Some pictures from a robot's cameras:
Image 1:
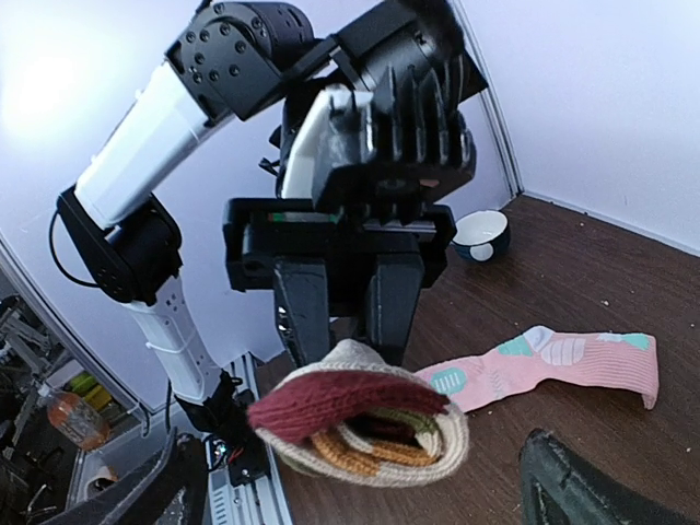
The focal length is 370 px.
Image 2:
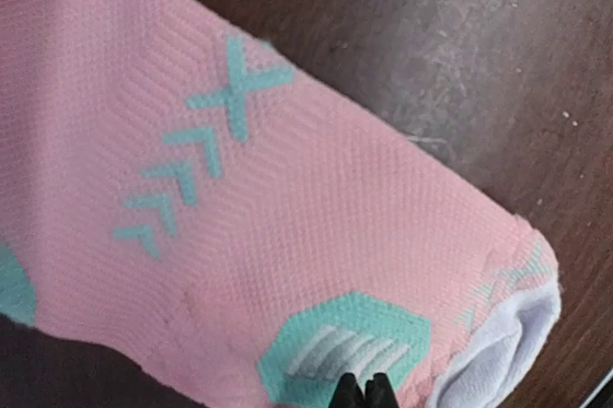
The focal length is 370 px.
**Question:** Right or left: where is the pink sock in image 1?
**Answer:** Right

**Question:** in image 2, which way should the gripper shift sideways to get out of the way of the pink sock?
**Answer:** Right

